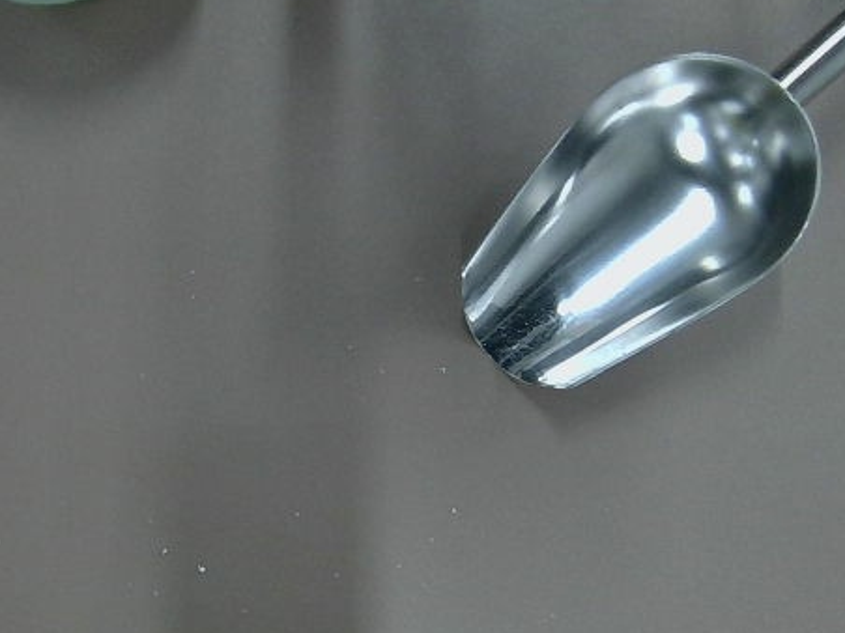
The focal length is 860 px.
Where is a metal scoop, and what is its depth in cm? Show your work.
Pixel: (677, 193)
Opposite edges: (641, 72), (766, 271)
Span in the image = √((766 − 641)² + (271 − 72)²) = 235 px
Physical span ≈ 9.4 cm
Distance = focal length × physical span / span in the image = 860 × 9.4 / 235 = 34.4 cm
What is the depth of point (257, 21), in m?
0.408
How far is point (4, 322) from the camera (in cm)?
41.9
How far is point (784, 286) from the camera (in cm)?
36.8
